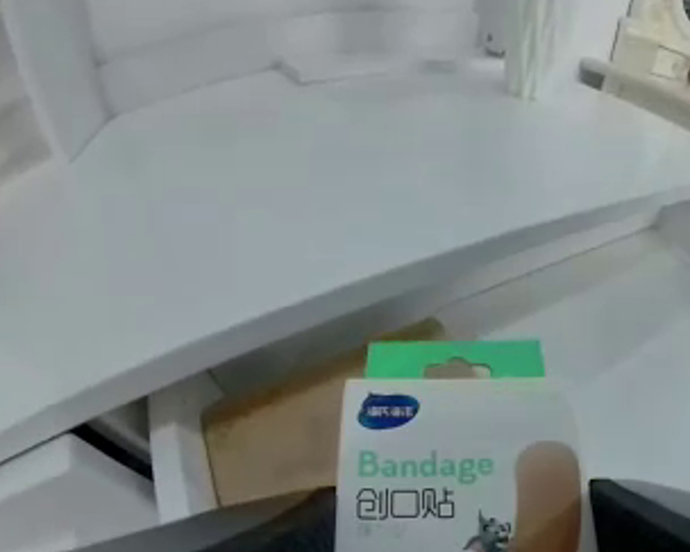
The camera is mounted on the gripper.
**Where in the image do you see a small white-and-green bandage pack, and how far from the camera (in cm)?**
column 457, row 534, 7.7 centimeters

